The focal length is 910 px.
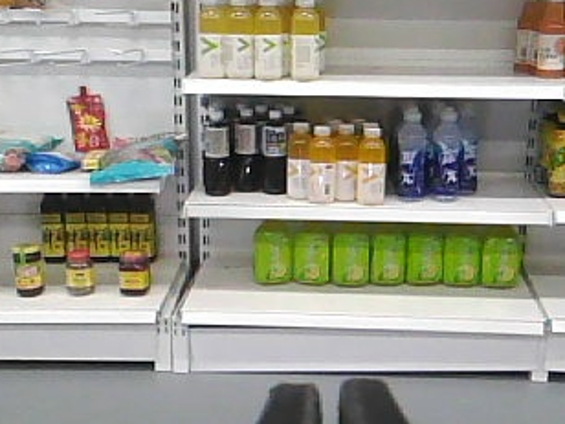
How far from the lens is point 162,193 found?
2.450 m

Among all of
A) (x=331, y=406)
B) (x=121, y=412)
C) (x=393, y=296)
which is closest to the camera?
(x=331, y=406)

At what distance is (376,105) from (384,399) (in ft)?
7.382

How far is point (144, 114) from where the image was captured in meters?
2.453

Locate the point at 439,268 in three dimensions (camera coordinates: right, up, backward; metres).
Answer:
(0.404, -0.148, -2.332)

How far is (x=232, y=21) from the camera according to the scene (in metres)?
2.071

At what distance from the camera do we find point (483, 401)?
2.105 metres

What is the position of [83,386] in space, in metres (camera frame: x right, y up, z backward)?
(-0.465, -0.408, -2.145)

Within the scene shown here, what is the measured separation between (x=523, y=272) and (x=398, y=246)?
383 mm

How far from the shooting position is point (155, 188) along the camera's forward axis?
7.217 feet

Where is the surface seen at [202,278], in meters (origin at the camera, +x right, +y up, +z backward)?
(-0.214, -0.177, -2.425)

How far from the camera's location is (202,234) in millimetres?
2462

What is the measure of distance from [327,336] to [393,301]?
199 mm

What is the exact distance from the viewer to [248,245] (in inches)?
97.05

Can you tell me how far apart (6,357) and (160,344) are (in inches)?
13.86

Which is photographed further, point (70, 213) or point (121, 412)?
point (70, 213)

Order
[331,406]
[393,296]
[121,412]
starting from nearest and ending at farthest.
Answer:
[331,406] → [121,412] → [393,296]

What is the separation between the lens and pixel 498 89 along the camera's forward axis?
6.778ft

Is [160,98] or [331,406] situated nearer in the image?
[331,406]

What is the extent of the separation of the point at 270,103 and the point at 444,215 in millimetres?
544

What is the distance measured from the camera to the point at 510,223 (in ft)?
7.404

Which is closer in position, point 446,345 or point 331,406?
point 331,406

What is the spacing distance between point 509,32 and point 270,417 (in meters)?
2.349
